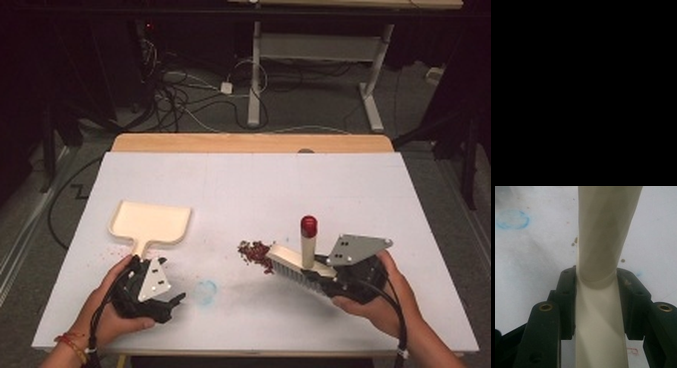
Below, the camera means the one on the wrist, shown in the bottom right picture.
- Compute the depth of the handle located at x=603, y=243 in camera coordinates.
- 72 millimeters
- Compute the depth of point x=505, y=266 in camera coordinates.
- 213 millimeters
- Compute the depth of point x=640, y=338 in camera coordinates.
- 83 millimeters
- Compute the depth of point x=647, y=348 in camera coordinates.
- 74 millimeters
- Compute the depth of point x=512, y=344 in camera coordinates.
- 65 millimeters
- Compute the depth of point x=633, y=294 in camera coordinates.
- 78 millimeters
